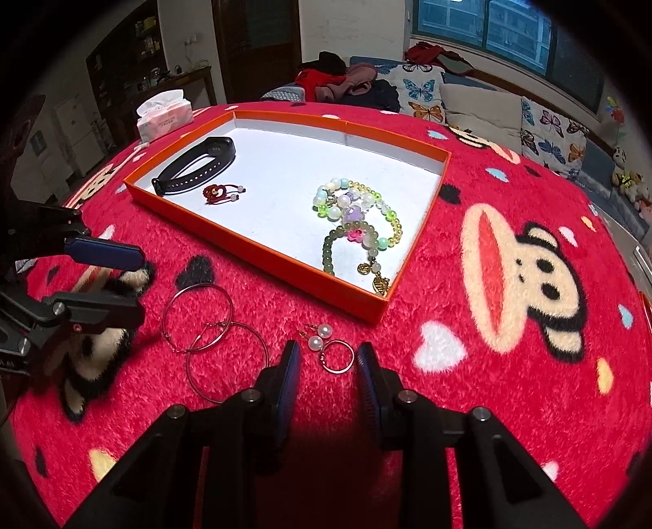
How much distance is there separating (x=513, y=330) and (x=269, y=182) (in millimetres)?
232

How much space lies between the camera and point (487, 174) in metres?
0.23

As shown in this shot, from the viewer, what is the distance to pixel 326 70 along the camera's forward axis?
42.87 inches

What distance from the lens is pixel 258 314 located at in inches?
5.64

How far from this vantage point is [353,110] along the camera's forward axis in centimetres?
35.9

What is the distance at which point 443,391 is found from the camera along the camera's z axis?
0.372 ft

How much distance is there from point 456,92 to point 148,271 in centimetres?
179.8

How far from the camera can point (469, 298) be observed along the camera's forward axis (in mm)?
147

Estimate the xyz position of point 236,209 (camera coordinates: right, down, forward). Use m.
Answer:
(-0.076, -0.060, 0.195)

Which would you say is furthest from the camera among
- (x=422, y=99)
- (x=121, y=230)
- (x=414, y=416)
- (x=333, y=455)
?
(x=422, y=99)

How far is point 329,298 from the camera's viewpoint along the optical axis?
0.14 m

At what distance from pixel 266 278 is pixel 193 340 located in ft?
0.20

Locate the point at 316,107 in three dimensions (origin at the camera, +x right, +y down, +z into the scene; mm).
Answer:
(-19, -314, 372)

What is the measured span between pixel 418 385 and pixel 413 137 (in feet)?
1.00

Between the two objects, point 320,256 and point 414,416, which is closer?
point 414,416

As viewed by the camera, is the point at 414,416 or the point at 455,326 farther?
the point at 455,326

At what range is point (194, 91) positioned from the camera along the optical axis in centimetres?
183.4
